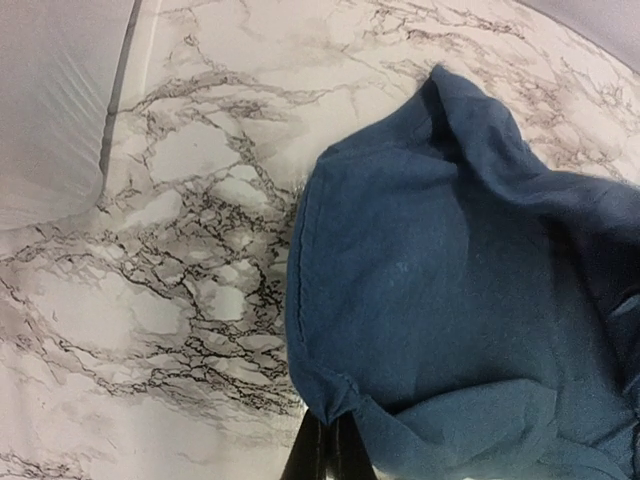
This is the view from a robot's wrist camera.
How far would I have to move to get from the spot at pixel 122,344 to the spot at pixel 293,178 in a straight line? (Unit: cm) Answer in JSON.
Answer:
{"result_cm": 15.2}
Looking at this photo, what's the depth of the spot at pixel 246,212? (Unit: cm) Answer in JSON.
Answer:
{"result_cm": 20.2}
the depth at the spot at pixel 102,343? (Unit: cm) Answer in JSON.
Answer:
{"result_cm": 17.5}
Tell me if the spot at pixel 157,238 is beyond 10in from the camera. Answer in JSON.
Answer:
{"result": false}
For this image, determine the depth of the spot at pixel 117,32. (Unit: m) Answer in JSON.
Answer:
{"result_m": 0.165}
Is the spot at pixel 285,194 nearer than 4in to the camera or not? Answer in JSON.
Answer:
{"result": false}
